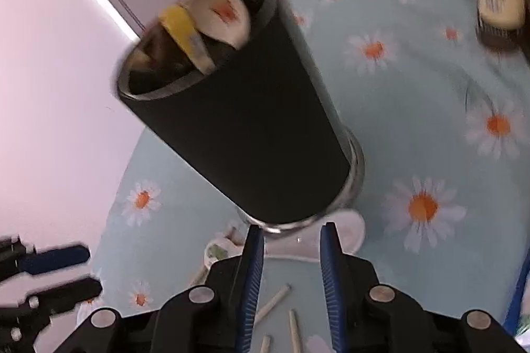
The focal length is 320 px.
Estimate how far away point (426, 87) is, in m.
0.275
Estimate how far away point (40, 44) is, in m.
1.059
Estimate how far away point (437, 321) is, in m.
0.070
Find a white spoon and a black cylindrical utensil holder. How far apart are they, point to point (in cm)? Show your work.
White spoon: at (299, 246), depth ≈ 24.3 cm
Black cylindrical utensil holder: at (256, 125), depth ≈ 15.7 cm
Offset in the image plane ≈ 8.9 cm
Depth offset = 24.3 - 15.7 = 8.6 cm
Total distance = √(offset in the image plane² + depth offset²) = √(8.9² + 8.6²) = 12.4 cm
